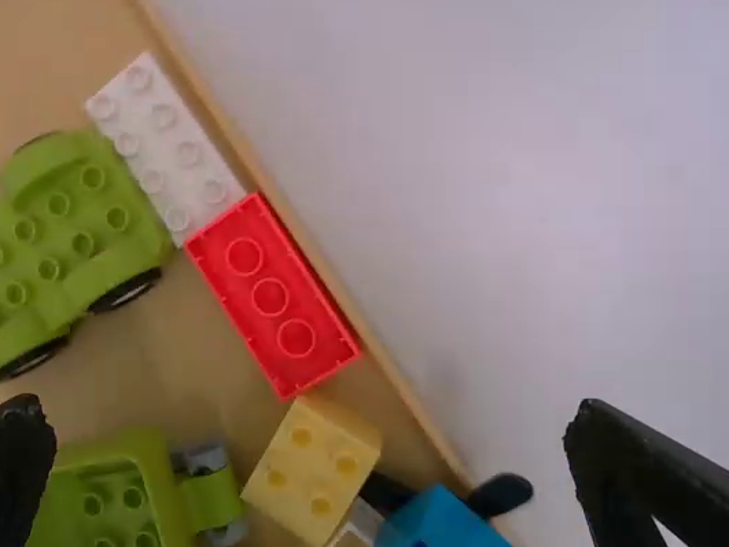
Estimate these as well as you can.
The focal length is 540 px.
<question>left or right of the gripper, the block @ 137,110?</question>
<answer>Left</answer>
<question>how much further forward from the fingertips to the block @ 137,110</question>
<answer>12.1 centimeters</answer>
<question>Camera frame question: should the TCP go up or down to point at the block @ 137,110?</question>
<answer>Up</answer>
